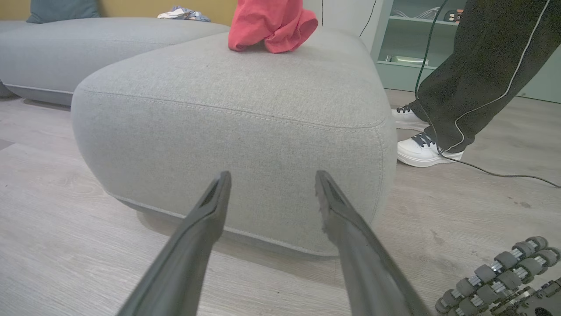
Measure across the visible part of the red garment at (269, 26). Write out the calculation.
Real size ~ 14.9 cm
Edge pixels: (231, 26), (317, 26)
Size in the image = 317 - 231 = 86 px
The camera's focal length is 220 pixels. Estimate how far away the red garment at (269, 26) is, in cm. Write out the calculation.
Distance from the camera = focal length * real size / size in the image = 220 * 14.9 / 86 = 38.1 cm
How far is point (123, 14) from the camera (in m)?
1.247
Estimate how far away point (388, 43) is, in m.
1.445
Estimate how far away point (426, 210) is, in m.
0.585
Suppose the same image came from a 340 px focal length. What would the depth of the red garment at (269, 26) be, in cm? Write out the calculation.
Distance from the camera = focal length * real size / size in the image = 340 * 14.9 / 86 = 58.9 cm
